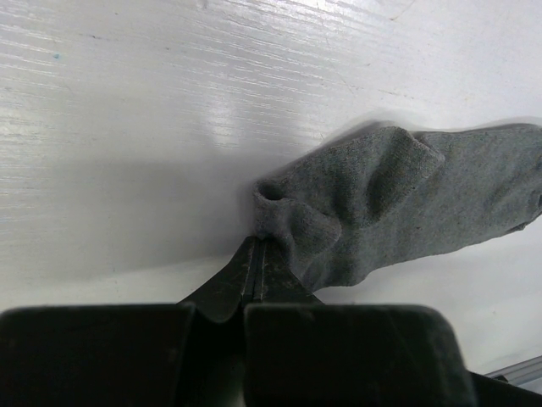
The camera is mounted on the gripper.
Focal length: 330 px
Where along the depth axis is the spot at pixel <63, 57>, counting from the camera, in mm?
Around 89 mm.
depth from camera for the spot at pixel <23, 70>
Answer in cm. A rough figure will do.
Around 9 cm.
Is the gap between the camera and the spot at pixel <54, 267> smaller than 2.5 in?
No.
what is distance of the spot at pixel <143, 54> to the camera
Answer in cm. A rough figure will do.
Around 10 cm.
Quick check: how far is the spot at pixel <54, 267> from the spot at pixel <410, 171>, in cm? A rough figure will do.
Around 15 cm.
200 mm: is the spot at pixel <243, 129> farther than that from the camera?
No.
